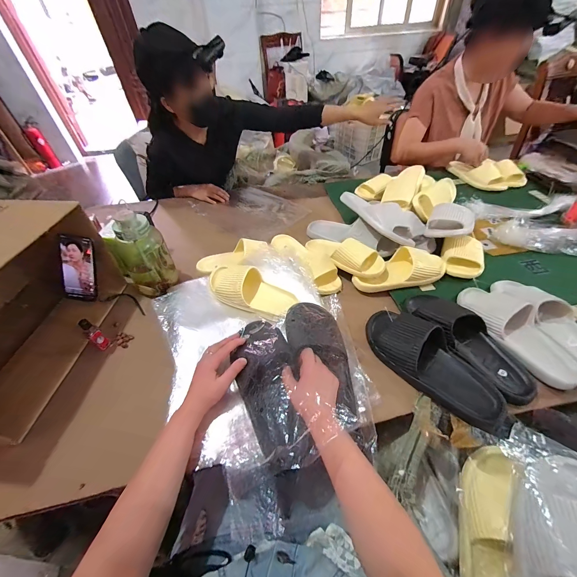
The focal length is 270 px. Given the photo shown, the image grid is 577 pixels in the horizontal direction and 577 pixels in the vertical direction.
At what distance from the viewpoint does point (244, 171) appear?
1.204 meters

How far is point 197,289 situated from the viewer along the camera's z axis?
2.198 ft

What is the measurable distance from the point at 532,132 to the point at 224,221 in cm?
190.1

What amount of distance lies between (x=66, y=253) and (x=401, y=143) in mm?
1284

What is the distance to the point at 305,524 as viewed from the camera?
44.8cm

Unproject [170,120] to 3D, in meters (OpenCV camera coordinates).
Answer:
(-0.389, -0.556, 0.889)

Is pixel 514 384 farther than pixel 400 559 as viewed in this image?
Yes

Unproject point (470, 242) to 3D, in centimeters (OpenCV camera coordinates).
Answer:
(49.0, -12.4, 72.3)

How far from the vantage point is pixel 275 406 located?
0.416 metres

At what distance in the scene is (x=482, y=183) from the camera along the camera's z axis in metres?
1.046

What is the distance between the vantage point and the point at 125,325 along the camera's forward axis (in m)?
0.673

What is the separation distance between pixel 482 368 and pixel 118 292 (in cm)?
86.7

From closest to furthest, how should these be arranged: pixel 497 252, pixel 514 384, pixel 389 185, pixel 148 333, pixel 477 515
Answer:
pixel 477 515 < pixel 514 384 < pixel 148 333 < pixel 497 252 < pixel 389 185

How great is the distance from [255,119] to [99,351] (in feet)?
3.157

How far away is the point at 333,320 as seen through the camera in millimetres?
563

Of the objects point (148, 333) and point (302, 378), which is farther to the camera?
point (148, 333)

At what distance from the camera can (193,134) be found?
36.88 inches

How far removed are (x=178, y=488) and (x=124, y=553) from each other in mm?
87

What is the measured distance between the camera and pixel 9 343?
65.8 centimetres

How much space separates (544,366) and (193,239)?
1.078 m

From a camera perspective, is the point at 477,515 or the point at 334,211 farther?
the point at 334,211

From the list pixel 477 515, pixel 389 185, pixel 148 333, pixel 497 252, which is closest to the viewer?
pixel 477 515

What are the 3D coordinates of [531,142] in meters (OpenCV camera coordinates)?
(1.458, -0.874, 1.613)
